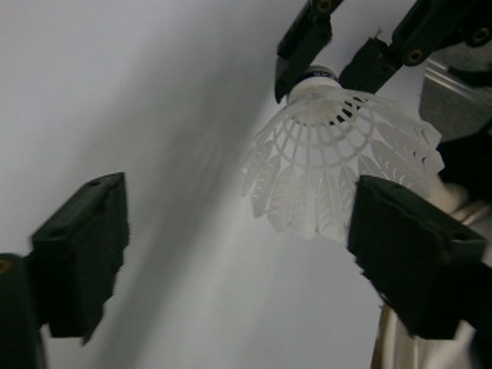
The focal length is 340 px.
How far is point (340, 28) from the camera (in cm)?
31.9
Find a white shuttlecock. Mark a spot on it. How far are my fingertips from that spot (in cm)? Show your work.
Where the fingertips would meet: pixel (237, 206), depth ≈ 11.4 cm
White shuttlecock: pixel (299, 189), depth ≈ 13.3 cm
Forward = object depth − fingertip depth = 13.3 − 11.4 = 1.9 cm
Right of the fingertips ≈ 2.6 cm
Down from the fingertips ≈ -0.5 cm
Straight-line distance = √(forward² + right² + down²) = √(1.9² + 2.6² + (-0.5)²) = 3.3 cm
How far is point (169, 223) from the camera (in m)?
0.231
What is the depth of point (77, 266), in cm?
6.9
